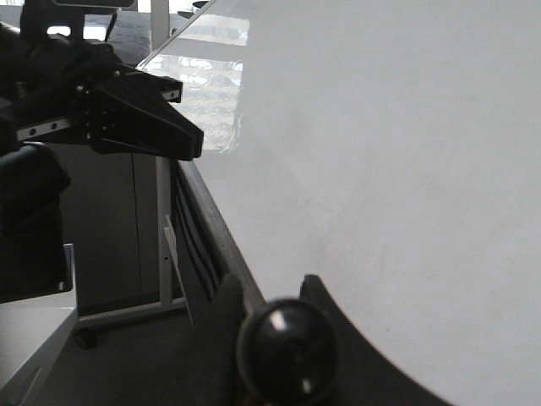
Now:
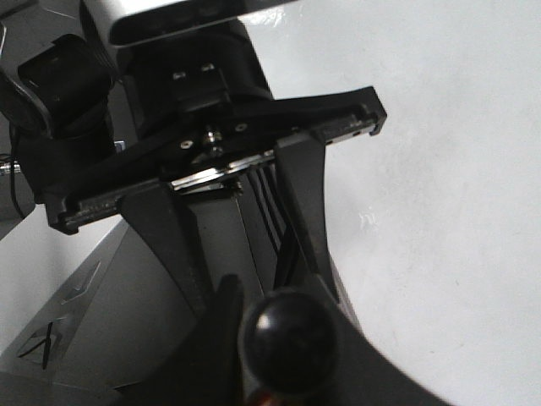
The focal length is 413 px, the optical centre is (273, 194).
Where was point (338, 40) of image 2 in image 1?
[272, 140]
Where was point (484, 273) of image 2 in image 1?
[408, 318]
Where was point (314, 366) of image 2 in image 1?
on the gripper
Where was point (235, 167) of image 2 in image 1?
moved
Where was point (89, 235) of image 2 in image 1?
[30, 336]
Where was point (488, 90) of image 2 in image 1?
[392, 167]
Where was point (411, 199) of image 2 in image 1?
[341, 262]
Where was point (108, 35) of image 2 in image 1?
moved
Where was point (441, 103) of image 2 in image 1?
[357, 181]
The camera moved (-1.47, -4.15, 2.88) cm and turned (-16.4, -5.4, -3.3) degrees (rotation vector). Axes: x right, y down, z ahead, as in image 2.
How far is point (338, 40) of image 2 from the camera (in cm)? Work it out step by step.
Match in image 1: (272, 140)
Lens distortion: small
With the camera's turn undone = (272, 140) rotated by (16.4, 5.4, 3.3) degrees = (320, 12)
Disparity in y = 12 − 40 = -28 px
Pixels from centre = 12 − 194 = -182 px
Depth = (focal length × move down − pixels from centre × move ahead) ÷ disparity = (413 × (-4.15) − (-182) × 2.88) ÷ (-28) = (-1713.95 − (-524.16)) ÷ (-28) = -1189.79 ÷ (-28) = 42.5 cm
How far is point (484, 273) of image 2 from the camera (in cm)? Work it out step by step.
Match in image 1: (408, 318)
Lens distortion: small
With the camera's turn undone = (408, 318) rotated by (16.4, 5.4, 3.3) degrees = (441, 207)
Disparity in y = 207 − 273 = -66 px
Pixels from centre = 207 − 194 = 13 px
Depth = (focal length × move down − pixels from centre × move ahead) ÷ disparity = (413 × (-4.15) − 13 × 2.88) ÷ (-66) = (-1713.95 − 37.44) ÷ (-66) = -1751.39 ÷ (-66) = 26.5 cm
